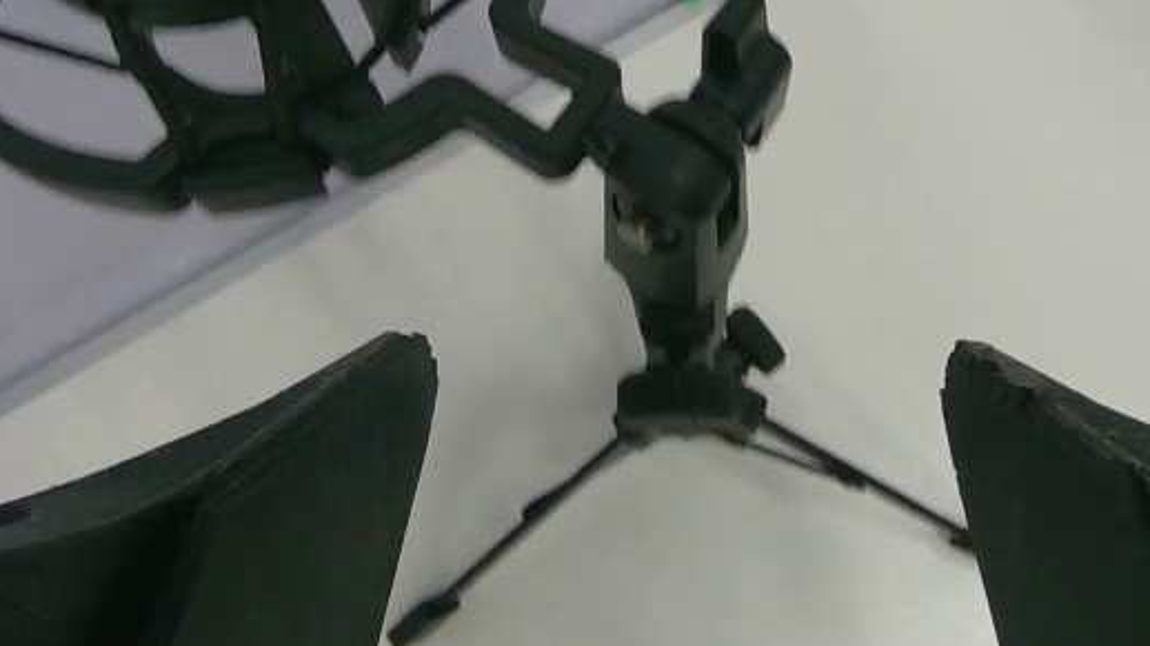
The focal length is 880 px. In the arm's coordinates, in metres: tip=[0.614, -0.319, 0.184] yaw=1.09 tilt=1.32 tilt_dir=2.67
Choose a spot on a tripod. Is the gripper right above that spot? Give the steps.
Tripod: at (673, 158)
Going straight down, the gripper lands at: (688, 357)
Gap right in the image ≈ -0.001 m
Gap up in the image ≈ 0.013 m
Image right, in the arm's axes = (cos(yaw), sin(yaw)) = (cos(1.09), sin(1.09)) = (0.462, 0.887)
Image up, in the arm's axes = (-sin(yaw), cos(yaw)) = (-0.887, 0.462)
Move = gap right * image right + gap up * image up = -0.001 * (0.462, 0.887) + 0.013 * (-0.887, 0.462) = (-0.012, 0.005) m
Target = tip + move = (0.614, -0.319) + (-0.012, 0.005) = (0.602, -0.314) m
Distance to move = sqrt((-0.012)^2 + 0.005^2) = 0.013 m
Lined up (within 0.02 m)? 0.013 < 0.02, so yes
